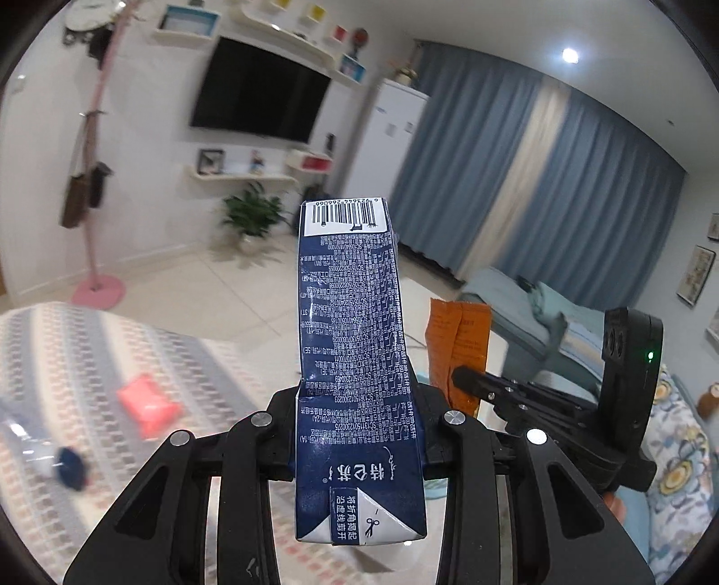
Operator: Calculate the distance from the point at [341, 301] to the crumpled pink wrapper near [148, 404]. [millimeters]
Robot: 224 millimeters
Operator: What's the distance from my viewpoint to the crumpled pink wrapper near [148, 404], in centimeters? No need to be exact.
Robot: 18 centimeters
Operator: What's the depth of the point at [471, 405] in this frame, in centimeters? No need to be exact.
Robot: 17 centimeters
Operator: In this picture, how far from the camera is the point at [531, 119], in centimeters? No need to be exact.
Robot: 171 centimeters
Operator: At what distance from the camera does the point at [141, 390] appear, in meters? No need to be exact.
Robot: 0.19 meters
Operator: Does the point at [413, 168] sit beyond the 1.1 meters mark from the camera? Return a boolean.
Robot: True
